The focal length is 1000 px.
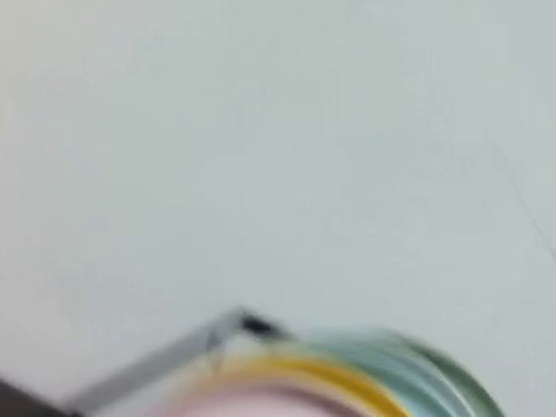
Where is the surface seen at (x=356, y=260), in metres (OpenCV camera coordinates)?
(0.043, 0.029, 0.548)

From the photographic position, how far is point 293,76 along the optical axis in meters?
0.555

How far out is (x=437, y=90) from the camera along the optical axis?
520 millimetres

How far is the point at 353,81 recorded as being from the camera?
540 millimetres

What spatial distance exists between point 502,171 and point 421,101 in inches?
2.21

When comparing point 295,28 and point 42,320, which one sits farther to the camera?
point 42,320

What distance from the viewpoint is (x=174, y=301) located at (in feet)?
1.966

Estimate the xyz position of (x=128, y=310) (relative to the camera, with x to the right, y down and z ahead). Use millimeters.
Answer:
(-90, 62, 614)

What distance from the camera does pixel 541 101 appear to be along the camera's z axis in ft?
1.638

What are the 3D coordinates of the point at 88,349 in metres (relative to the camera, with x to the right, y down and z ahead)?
(-0.117, 0.087, 0.629)

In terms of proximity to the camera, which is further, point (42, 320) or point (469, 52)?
point (42, 320)

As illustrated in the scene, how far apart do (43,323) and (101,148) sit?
0.393ft

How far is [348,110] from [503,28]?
0.308 feet

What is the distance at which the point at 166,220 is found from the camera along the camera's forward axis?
1.960 feet

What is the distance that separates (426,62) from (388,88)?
25mm

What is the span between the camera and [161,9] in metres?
0.587

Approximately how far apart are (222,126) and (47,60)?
129mm

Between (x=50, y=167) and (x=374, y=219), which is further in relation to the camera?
(x=50, y=167)

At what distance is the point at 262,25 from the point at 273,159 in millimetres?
75

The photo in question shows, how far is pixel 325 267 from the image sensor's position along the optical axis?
1.825 ft

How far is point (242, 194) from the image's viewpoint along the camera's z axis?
1.884 feet
